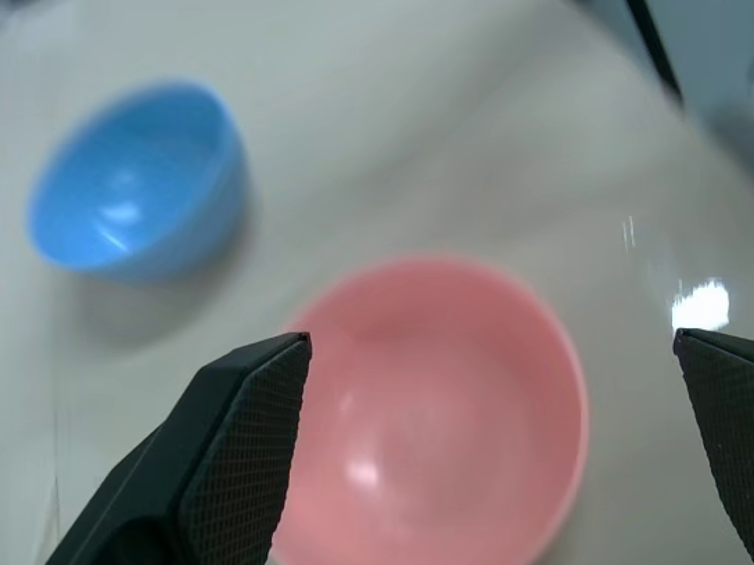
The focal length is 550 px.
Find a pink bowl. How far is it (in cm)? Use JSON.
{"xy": [441, 445], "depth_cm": 24.6}
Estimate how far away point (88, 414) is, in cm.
30.9
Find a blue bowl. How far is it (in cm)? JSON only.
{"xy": [140, 195], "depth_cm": 36.4}
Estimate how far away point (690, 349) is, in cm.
9.7
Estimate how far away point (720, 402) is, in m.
0.087
